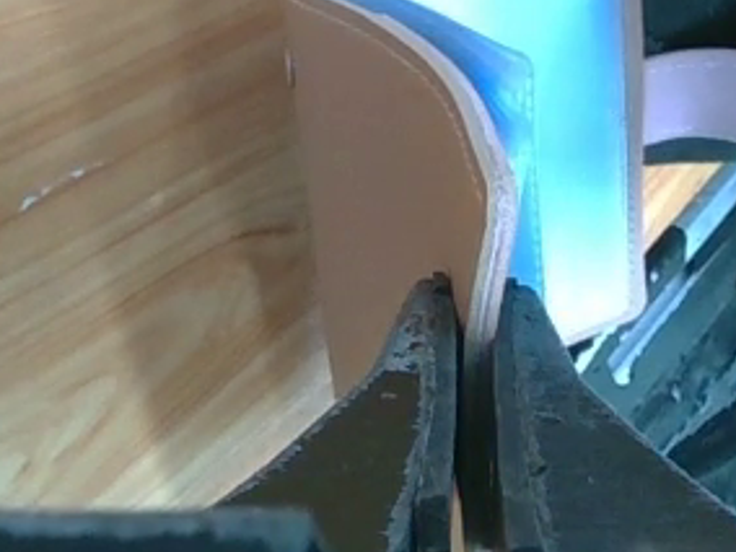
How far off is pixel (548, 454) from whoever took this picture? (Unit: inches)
3.6 in
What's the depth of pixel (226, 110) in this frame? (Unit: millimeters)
208 mm
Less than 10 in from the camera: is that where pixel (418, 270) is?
yes
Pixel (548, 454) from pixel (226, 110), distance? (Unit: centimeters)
13.2 cm
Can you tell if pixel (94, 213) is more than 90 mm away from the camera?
yes
